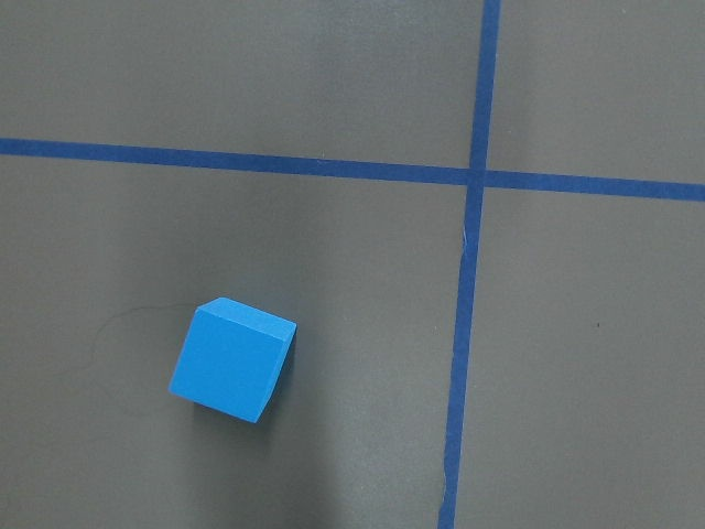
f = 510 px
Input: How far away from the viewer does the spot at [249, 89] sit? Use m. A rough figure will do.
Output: About 0.31 m from the camera.
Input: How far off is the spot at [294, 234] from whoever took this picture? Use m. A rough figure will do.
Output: Looks like 0.32 m.
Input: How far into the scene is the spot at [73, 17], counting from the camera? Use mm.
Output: It's 311 mm away.
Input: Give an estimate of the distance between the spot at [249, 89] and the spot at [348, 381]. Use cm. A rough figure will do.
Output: I get 19 cm.
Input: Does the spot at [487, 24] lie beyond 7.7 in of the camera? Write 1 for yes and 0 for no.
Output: 1
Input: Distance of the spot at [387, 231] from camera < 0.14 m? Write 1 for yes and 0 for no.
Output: 0
